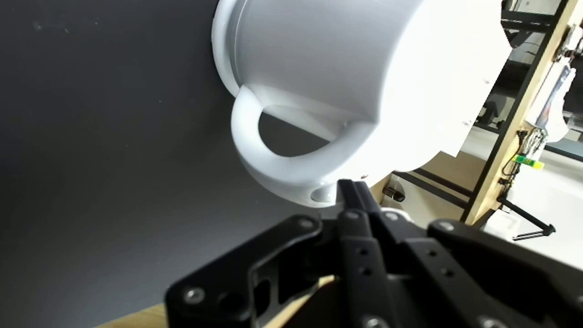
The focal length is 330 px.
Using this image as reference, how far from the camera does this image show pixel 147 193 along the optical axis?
1.006ft

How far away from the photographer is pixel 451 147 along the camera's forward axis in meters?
1.307

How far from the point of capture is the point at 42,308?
28.6cm

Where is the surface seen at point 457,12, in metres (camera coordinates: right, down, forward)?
(0.091, -0.085, 0.185)

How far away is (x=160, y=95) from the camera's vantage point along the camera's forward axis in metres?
0.276

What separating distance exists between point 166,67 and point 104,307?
0.241 meters

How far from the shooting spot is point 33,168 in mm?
238

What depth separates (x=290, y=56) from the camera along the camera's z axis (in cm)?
22.0

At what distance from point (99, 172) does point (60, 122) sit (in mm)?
50

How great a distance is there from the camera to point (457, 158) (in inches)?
80.17

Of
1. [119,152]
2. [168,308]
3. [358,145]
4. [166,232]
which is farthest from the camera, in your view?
[166,232]

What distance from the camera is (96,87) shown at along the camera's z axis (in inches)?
9.56

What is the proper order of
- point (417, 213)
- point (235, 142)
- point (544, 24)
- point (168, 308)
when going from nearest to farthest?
point (168, 308) < point (235, 142) < point (544, 24) < point (417, 213)

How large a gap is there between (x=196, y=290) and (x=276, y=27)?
0.188m

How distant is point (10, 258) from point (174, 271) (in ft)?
0.491

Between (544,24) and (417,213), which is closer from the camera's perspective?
(544,24)

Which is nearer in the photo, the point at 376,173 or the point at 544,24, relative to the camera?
the point at 376,173

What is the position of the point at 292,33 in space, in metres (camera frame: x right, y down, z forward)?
(-0.001, -0.085, 0.215)

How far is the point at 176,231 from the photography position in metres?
0.347

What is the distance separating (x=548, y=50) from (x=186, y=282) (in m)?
1.653

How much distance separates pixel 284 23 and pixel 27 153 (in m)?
0.198

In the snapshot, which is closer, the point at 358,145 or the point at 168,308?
the point at 168,308

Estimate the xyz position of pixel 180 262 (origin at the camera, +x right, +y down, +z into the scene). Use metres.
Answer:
(-0.125, 0.107, 0.370)
